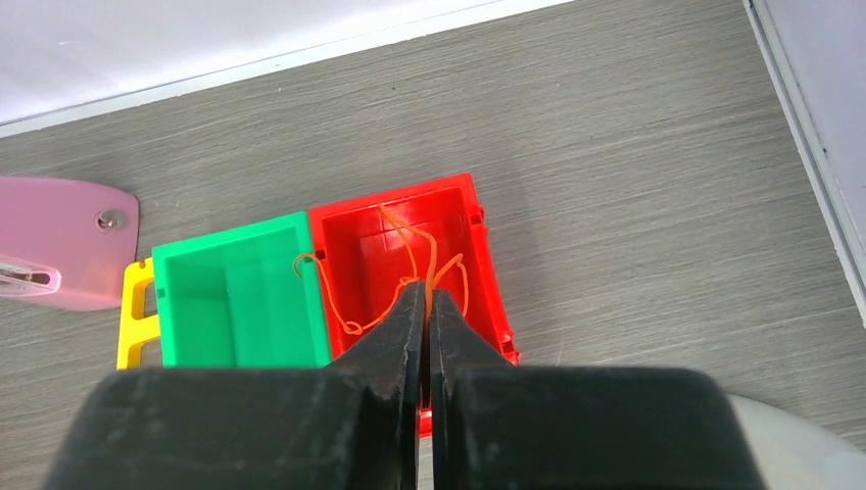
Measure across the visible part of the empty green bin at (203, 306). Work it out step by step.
True size ≈ 12.0 cm
Edge pixels: (157, 309), (320, 287)
Size in the image = √((320 − 157)² + (309 − 287)²) = 164 px
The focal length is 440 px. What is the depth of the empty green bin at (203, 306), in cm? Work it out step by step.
Depth = focal length × true size / size in the image = 440 × 12.0 / 164 = 32.2 cm
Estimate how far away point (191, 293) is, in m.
0.340
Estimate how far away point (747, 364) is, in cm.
34.6
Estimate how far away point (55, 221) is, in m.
0.339
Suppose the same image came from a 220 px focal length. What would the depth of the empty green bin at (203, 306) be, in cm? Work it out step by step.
Depth = focal length × true size / size in the image = 220 × 12.0 / 164 = 16.1 cm
